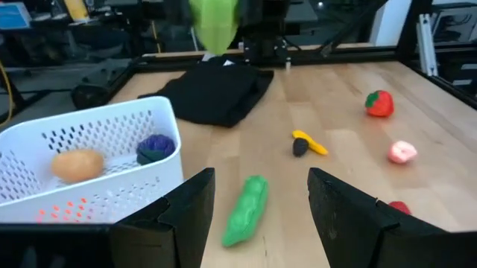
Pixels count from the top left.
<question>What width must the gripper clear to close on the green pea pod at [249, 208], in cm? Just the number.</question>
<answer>2.7</answer>
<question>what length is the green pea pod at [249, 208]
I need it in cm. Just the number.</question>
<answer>8.0</answer>
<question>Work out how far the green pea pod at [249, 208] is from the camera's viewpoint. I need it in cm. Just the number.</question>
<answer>24.5</answer>
